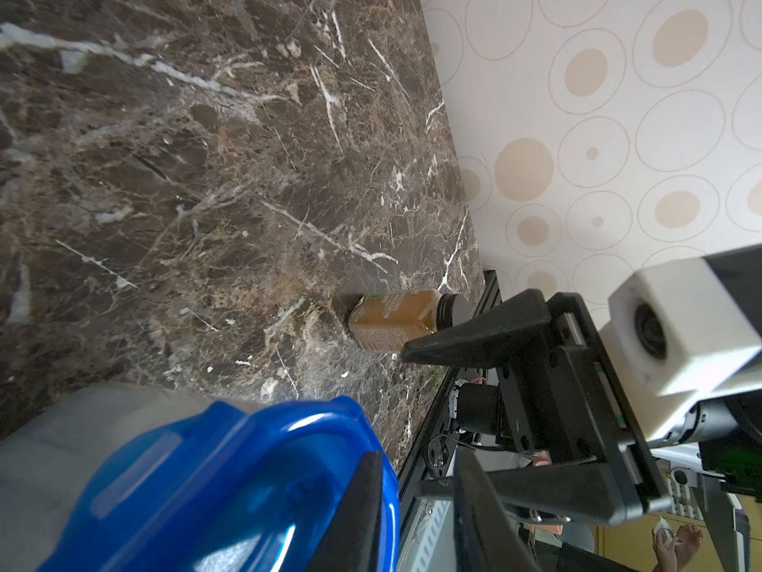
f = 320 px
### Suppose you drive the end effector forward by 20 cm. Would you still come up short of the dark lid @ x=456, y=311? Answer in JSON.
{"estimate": false}

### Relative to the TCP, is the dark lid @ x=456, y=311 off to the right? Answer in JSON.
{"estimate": true}

